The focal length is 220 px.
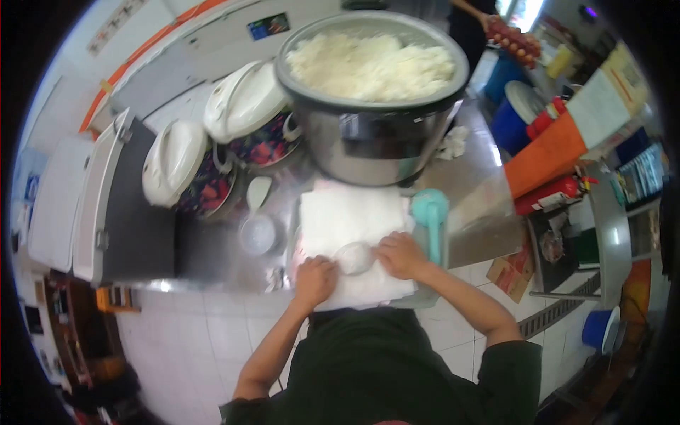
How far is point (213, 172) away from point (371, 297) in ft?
1.641

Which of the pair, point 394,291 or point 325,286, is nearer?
point 325,286

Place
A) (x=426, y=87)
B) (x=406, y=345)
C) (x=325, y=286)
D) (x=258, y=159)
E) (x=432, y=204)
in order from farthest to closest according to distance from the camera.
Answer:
1. (x=258, y=159)
2. (x=432, y=204)
3. (x=325, y=286)
4. (x=406, y=345)
5. (x=426, y=87)

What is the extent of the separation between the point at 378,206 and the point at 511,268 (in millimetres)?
1379

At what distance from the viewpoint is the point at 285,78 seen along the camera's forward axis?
0.956 ft

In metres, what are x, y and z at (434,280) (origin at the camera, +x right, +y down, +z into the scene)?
(0.185, 0.117, 0.409)

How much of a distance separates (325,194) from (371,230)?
0.483ft

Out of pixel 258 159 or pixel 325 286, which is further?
pixel 258 159

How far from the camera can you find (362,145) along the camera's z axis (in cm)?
39.4

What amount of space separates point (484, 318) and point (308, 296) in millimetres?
359

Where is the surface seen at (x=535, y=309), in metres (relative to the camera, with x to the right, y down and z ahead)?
(1.576, 0.709, 1.154)

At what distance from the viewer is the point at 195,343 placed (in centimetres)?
127.1

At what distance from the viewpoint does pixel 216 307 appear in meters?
1.222

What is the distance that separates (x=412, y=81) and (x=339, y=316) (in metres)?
0.468

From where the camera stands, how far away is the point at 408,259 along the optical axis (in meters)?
0.446

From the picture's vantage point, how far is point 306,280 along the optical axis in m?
0.451

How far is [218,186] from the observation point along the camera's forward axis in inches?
20.53

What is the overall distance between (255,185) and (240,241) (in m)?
0.167

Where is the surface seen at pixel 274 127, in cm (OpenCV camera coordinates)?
(-16.5, -22.7, 46.0)

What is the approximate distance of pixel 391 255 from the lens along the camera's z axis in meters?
0.467

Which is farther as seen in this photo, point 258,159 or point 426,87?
point 258,159

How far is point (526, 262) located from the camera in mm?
1201

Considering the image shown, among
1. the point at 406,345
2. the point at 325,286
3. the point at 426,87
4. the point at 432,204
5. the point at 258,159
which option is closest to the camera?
the point at 426,87
